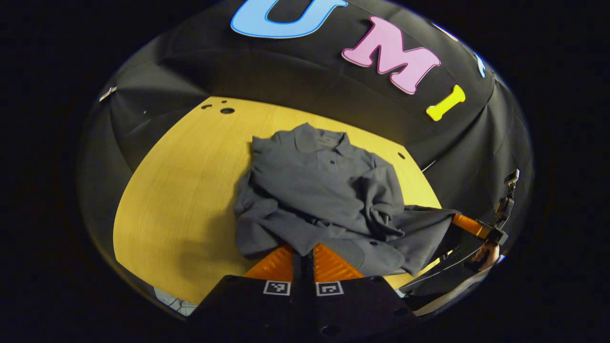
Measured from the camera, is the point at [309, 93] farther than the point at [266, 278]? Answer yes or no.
Yes.
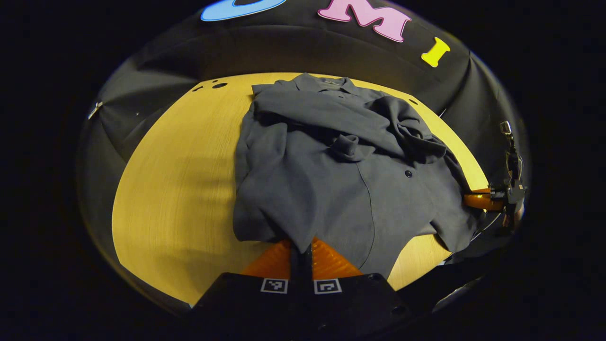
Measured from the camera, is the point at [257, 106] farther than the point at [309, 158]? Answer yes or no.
Yes.
